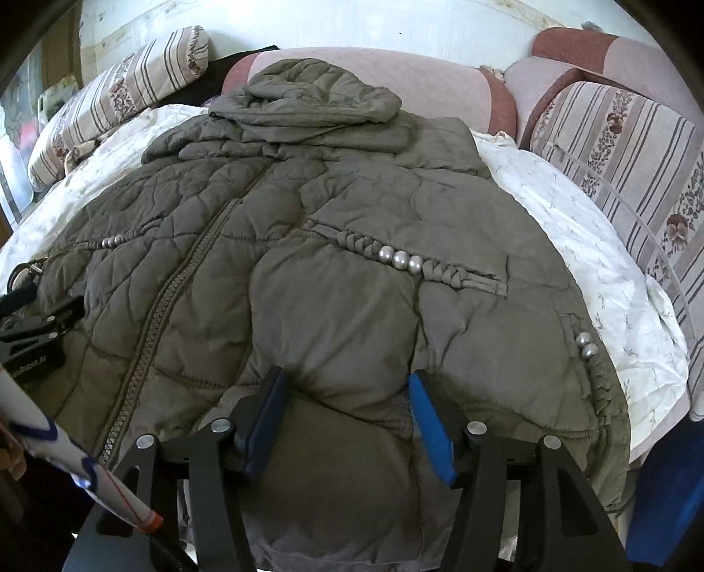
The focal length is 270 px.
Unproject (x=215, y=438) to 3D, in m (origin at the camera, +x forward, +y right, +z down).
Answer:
(0.066, -0.039, 0.039)

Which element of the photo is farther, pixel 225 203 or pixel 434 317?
pixel 225 203

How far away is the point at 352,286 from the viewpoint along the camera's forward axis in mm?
141

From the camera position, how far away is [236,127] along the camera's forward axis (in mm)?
258

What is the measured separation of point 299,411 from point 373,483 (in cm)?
4.2

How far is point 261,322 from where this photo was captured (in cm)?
12.8

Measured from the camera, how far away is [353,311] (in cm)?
13.2

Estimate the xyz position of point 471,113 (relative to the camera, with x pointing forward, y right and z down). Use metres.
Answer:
(0.492, 0.307, -0.477)

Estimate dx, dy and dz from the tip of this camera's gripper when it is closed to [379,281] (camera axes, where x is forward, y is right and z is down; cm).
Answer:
(1.6, 1.6, -5.0)

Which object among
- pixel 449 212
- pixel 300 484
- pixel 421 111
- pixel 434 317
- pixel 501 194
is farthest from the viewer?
pixel 421 111

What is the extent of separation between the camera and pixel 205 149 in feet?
0.852

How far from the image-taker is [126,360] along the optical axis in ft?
0.341

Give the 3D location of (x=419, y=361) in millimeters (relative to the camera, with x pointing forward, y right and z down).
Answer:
(120, 33, 26)

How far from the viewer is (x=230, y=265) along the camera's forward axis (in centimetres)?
14.6

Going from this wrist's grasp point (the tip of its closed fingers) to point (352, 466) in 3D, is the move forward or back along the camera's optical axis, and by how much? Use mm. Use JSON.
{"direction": "back", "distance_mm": 38}

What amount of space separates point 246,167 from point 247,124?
0.068 meters

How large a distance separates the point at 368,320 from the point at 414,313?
0.98 inches

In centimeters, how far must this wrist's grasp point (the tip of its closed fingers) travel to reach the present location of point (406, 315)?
4.3

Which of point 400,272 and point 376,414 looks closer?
point 376,414

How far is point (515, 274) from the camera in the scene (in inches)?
5.93

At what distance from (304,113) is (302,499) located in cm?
32.1

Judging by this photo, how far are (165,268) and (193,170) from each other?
0.558 ft

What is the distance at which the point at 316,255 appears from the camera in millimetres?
155

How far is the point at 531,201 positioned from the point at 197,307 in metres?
0.419

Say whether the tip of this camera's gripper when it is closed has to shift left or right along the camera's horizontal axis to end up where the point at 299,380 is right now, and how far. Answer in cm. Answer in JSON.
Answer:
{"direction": "left", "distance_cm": 2.2}

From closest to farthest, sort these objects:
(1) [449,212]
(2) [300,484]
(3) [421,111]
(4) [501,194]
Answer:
(2) [300,484], (1) [449,212], (4) [501,194], (3) [421,111]

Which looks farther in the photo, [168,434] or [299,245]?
[299,245]
